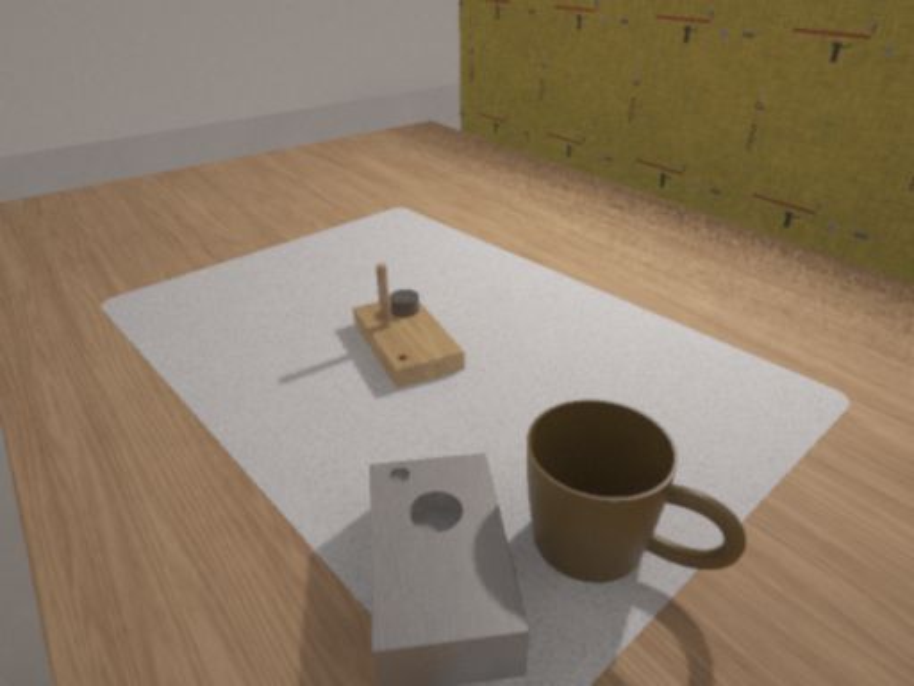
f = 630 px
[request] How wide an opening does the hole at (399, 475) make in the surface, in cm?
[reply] 1 cm
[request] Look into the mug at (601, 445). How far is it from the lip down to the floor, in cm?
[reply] 6 cm
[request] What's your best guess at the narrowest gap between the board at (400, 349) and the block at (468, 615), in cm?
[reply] 11 cm
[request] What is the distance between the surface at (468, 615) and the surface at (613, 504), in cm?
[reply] 8 cm
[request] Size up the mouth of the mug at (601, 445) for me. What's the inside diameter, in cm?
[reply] 7 cm
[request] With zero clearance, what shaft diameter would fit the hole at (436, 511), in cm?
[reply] 3 cm
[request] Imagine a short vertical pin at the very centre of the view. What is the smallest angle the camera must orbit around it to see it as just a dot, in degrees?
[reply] 57°
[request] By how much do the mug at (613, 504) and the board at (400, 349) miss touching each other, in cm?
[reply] 14 cm
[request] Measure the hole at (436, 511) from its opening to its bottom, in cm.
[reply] 1 cm
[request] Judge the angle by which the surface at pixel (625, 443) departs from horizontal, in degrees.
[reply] 85°
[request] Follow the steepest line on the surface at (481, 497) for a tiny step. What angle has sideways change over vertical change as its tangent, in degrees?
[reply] 90°
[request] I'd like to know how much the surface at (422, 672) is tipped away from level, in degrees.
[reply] 90°
